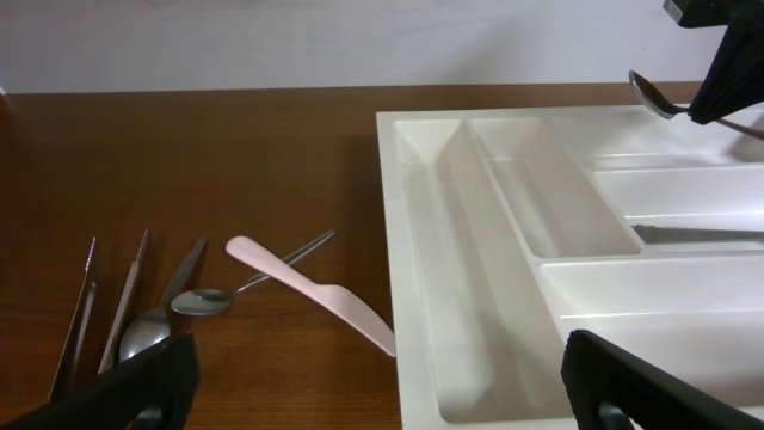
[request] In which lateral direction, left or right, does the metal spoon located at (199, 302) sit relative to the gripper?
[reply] left
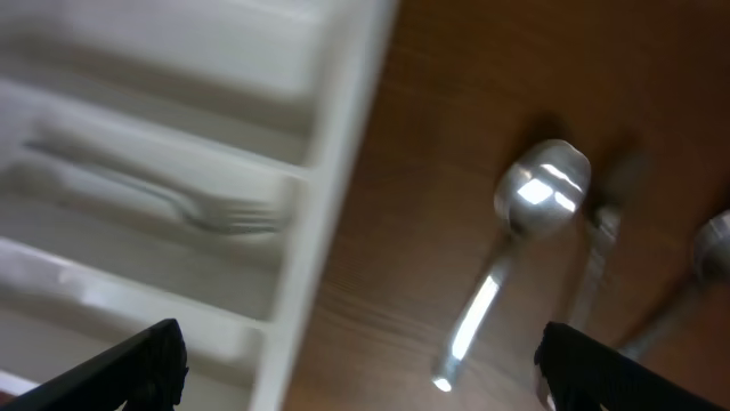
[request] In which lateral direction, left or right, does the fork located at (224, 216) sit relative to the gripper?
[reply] left
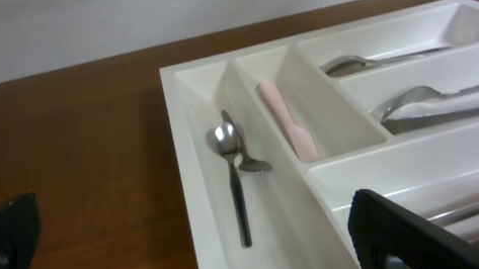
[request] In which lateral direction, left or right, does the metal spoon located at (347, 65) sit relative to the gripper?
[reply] right
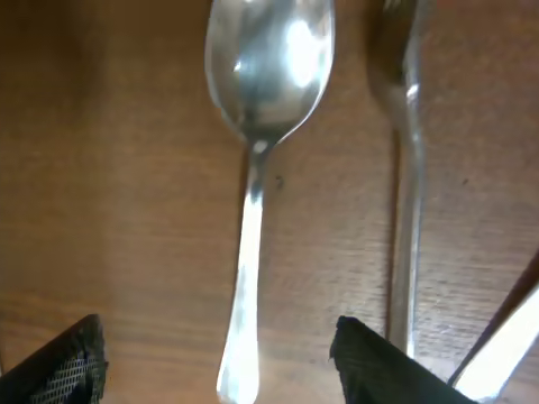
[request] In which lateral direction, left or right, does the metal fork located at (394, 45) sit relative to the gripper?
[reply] right
